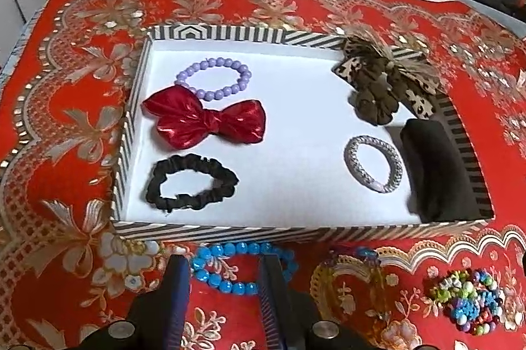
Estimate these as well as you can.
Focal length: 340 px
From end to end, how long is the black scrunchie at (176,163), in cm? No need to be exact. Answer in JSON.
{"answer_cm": 7}
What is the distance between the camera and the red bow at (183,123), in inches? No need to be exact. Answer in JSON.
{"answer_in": 11}
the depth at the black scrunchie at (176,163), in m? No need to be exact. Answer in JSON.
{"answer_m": 0.28}
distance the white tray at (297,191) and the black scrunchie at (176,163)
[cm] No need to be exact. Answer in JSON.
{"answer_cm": 10}
